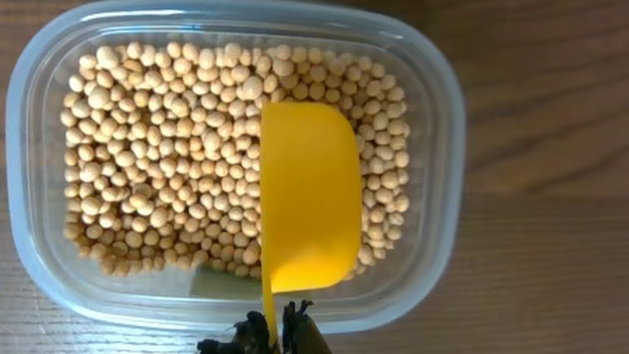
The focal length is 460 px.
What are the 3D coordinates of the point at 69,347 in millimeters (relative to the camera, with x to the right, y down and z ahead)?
(-133, 92, 229)

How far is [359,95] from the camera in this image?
180mm

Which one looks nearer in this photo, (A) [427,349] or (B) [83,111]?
(B) [83,111]

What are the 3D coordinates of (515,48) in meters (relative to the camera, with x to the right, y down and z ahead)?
(0.101, -0.065, 0.244)

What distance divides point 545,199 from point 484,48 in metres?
0.088

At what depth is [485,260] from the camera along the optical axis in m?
0.257

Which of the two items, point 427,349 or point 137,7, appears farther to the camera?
point 427,349

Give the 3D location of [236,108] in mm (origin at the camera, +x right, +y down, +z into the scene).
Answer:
(-31, -27, 176)

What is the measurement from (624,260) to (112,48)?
285 mm

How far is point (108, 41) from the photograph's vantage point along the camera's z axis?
0.519 ft

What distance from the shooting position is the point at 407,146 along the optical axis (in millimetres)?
186

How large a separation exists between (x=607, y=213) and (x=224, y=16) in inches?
9.11

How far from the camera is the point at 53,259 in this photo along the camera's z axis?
6.18 inches

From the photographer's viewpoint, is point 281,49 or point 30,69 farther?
point 281,49

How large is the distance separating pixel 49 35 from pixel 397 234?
0.484 ft

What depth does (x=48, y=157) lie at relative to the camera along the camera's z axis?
0.525 feet

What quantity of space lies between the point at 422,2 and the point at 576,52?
3.37 inches

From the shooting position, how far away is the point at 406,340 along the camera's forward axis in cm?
25.6

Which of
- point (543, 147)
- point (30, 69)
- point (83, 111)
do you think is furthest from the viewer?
point (543, 147)

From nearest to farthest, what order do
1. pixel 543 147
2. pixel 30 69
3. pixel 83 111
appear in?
pixel 30 69 < pixel 83 111 < pixel 543 147

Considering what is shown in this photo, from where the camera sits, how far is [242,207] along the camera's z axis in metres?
0.185

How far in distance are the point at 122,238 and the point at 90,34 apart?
0.080 meters

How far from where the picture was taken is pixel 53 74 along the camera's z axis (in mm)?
152
